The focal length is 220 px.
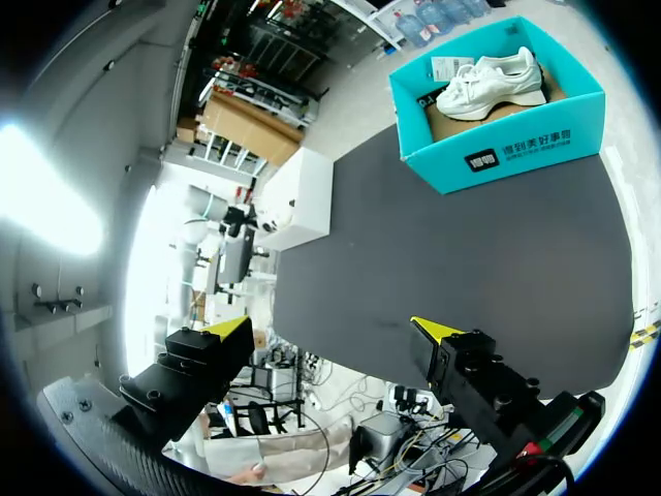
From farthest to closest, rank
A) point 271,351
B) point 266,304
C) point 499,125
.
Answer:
point 266,304, point 271,351, point 499,125

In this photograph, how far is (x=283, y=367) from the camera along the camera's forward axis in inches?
72.21

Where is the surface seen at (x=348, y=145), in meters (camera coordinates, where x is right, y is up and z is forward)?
(0.189, 1.055, 2.191)

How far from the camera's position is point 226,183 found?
467.6 cm

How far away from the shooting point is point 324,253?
0.730 meters

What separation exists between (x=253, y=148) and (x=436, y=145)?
3.790 meters

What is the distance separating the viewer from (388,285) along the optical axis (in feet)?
1.620

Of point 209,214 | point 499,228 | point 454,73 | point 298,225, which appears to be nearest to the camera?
point 499,228

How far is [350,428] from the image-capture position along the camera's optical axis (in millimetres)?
1236

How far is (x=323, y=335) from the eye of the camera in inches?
25.24

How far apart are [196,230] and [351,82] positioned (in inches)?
118.24

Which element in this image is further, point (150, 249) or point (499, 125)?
point (150, 249)

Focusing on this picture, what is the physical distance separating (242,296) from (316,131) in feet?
9.433

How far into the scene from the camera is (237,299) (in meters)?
3.573

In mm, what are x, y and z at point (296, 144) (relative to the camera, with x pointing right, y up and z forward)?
(-567, 1641, 3345)

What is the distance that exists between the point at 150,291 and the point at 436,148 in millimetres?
4962

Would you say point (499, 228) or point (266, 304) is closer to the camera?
point (499, 228)

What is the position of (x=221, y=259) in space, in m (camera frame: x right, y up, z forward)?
(-1.367, -0.211, 2.484)

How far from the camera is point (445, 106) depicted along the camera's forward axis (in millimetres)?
379

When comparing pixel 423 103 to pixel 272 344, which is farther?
pixel 272 344

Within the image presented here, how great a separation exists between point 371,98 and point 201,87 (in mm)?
3948

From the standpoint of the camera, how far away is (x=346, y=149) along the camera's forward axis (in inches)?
86.95

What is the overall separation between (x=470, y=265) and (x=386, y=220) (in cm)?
24.9
